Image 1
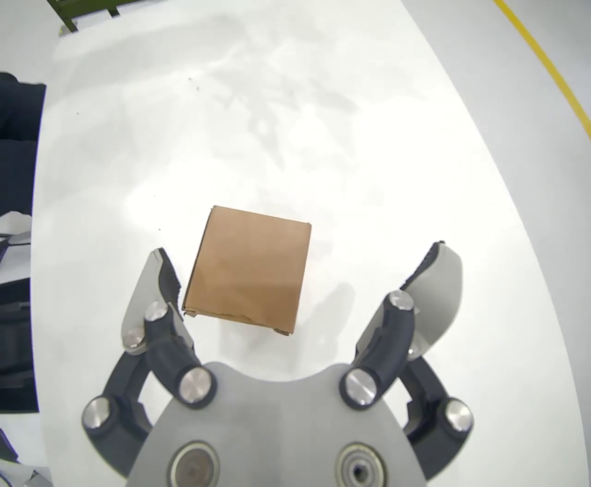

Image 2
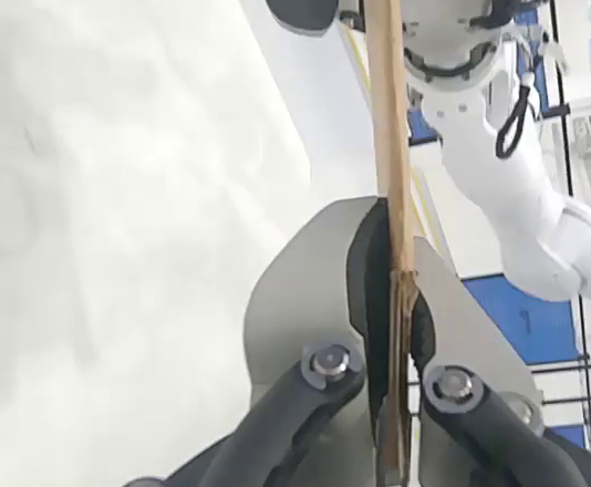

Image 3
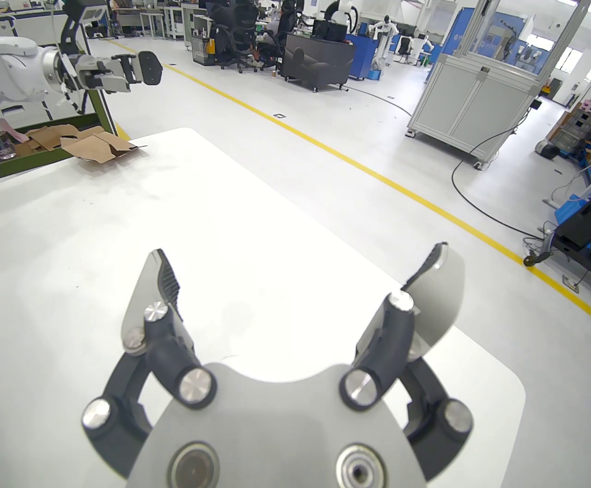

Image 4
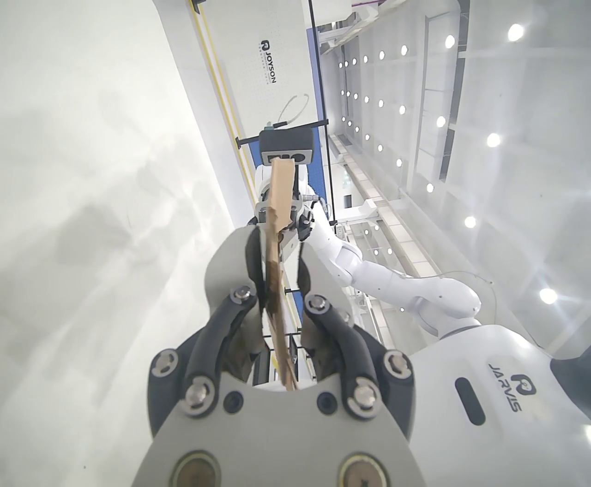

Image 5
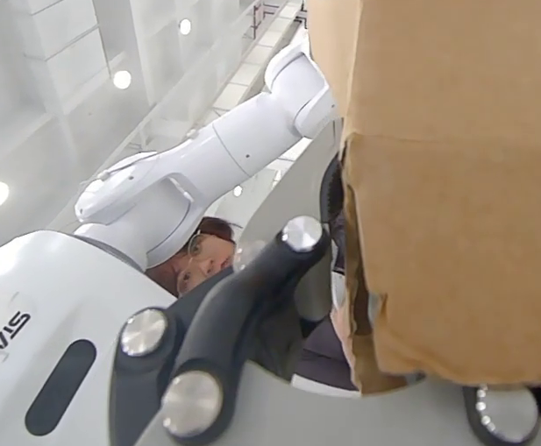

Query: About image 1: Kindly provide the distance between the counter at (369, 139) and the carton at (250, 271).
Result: 9 in.
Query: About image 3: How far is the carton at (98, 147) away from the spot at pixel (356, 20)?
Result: 193 in.
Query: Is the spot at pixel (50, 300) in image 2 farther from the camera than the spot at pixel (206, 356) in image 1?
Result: Yes.
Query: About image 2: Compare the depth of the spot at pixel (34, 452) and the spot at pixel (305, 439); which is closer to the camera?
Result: The spot at pixel (305, 439).
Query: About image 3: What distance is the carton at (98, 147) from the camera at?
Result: 21 in.
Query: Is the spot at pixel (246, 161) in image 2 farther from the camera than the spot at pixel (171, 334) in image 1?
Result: Yes.
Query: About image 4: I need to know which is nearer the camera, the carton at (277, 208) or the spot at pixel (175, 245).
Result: The carton at (277, 208).
